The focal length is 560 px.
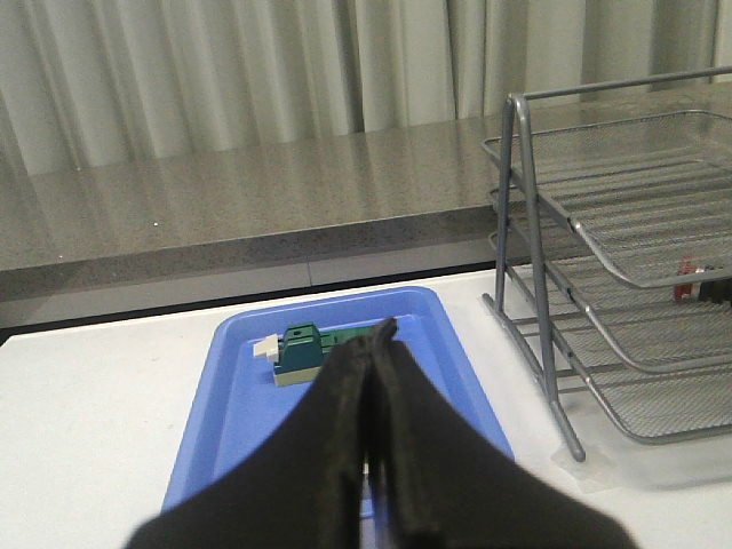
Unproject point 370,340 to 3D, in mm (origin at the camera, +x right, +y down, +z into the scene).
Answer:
(1, 19, 116)

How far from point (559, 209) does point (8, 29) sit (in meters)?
1.204

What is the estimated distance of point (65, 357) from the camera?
2.274 feet

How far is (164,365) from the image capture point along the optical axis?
2.123ft

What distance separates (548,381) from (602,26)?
1035mm

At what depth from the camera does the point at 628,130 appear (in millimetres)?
669

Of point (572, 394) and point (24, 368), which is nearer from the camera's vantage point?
point (572, 394)

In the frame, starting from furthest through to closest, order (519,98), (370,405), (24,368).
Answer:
(24,368), (519,98), (370,405)

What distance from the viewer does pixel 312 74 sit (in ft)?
4.029

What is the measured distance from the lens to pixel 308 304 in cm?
67.3

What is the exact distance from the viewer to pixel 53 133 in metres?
1.235

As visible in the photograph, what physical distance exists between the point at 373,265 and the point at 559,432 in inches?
14.07

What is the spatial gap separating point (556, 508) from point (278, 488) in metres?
0.032

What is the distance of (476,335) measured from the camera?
0.623 m

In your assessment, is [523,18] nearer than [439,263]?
No

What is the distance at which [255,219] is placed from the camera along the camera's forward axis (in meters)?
0.799

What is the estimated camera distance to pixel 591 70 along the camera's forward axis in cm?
126.4

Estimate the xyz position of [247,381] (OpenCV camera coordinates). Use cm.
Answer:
(-12.6, 14.0, 59.3)

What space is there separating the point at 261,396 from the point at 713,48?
121.7 cm

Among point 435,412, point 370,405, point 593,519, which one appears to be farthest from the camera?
point 370,405

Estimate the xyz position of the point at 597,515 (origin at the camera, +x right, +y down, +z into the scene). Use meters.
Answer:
(0.025, 0.029, 0.061)

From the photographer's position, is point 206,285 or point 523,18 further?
point 523,18

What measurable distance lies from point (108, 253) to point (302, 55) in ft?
2.198
